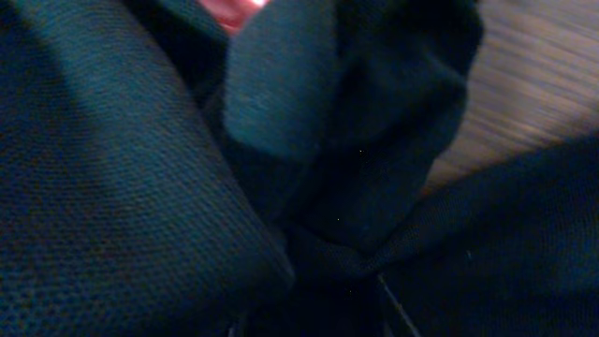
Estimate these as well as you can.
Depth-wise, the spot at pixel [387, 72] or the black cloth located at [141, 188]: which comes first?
The black cloth located at [141, 188]

